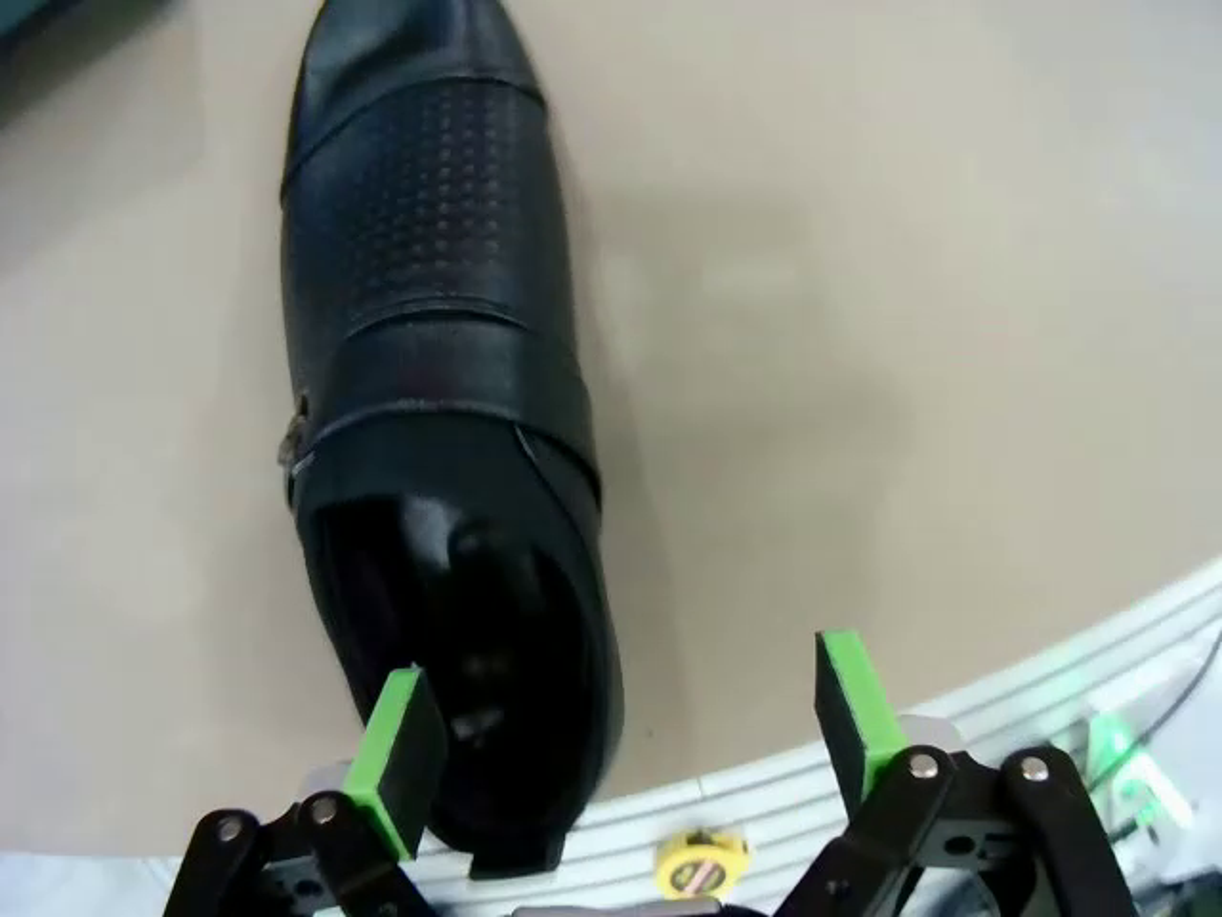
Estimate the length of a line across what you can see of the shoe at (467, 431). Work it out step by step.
True size ~ 7.5 cm
Edges: (280, 457), (591, 415)
Size in the image = sqrt((591 - 280)**2 + (457 - 415)**2) = 314 px
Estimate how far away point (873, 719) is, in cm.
10.8
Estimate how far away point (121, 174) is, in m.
0.200
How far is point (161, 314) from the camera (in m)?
0.214
